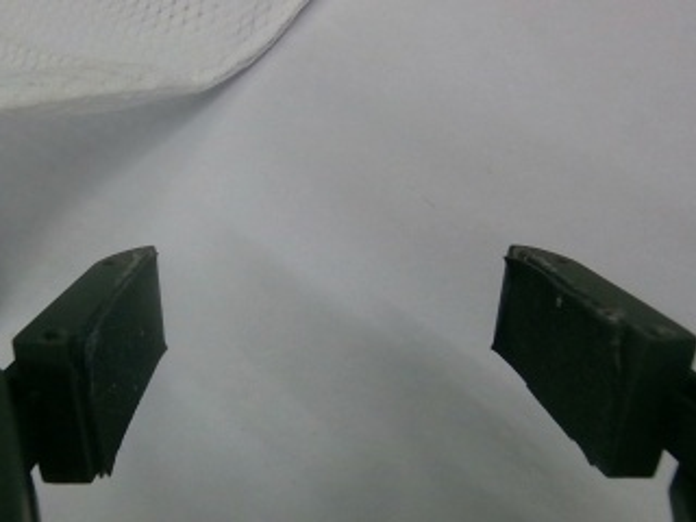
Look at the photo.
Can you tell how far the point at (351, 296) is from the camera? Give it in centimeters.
It's about 13.8 centimeters away.
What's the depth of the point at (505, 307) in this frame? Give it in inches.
I'd estimate 3.8 inches.
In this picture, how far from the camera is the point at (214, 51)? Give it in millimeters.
Around 180 millimeters.
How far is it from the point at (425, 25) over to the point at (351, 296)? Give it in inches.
~4.8 inches
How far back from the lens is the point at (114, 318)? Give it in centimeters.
That's 7.2 centimeters.
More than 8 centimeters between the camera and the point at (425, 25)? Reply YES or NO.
YES
